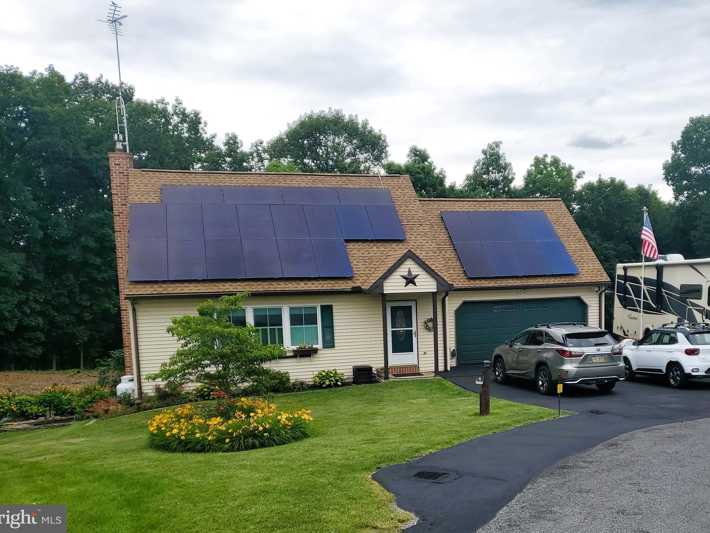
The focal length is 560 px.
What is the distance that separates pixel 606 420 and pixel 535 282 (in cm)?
888

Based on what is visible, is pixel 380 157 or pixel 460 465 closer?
pixel 460 465

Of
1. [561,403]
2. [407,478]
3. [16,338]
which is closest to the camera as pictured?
[407,478]

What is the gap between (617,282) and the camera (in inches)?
917

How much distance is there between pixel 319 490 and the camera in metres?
6.96

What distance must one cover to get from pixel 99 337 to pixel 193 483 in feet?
99.0

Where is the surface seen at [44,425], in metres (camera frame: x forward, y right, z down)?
(15.09, -8.43, 4.30)

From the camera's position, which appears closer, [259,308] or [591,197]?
[259,308]

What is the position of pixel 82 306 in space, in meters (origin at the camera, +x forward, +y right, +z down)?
(32.22, -15.80, 2.30)

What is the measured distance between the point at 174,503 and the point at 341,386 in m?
10.3

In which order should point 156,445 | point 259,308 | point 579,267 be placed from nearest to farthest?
point 156,445 → point 259,308 → point 579,267

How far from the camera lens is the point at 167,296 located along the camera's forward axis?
51.3ft

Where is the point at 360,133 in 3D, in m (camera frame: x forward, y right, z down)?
(52.07, 0.55, -12.41)

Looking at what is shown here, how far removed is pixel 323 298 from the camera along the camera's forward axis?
17.1m

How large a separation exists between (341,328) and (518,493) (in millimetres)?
10671

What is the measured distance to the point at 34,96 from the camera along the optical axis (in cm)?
3070

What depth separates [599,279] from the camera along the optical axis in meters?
19.9

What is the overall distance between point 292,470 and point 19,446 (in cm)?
725

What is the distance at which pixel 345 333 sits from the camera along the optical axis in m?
17.3

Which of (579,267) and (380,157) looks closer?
(579,267)

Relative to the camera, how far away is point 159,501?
6692 millimetres

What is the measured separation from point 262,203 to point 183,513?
544 inches

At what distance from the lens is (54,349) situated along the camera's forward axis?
3369 centimetres
